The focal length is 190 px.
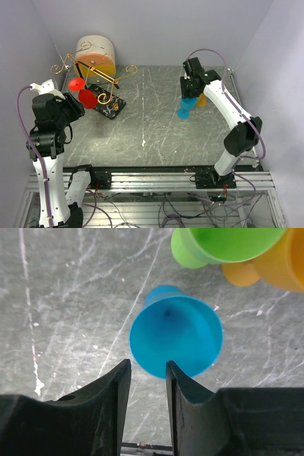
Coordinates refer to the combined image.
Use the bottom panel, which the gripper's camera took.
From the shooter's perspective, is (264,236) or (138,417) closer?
(264,236)

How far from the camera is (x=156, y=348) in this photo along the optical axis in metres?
0.216

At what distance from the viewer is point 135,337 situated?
0.596ft

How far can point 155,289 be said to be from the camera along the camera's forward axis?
305mm

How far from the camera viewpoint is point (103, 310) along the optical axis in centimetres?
32.4

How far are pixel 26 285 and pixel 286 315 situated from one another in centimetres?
45.3

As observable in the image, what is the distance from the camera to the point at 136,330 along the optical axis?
0.617 ft

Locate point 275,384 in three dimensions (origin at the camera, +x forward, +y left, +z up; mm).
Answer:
(370, -241, -88)

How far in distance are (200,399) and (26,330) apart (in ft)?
1.211

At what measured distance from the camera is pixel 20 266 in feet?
0.991

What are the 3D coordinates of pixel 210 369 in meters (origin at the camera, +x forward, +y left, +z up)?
(0.360, -0.106, -0.056)

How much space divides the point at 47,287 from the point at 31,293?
3.1 centimetres

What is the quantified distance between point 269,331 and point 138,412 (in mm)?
299

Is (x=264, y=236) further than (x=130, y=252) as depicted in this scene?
No

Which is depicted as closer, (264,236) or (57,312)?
(264,236)

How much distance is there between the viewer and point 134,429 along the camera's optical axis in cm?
40.6

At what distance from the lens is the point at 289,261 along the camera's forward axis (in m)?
0.146
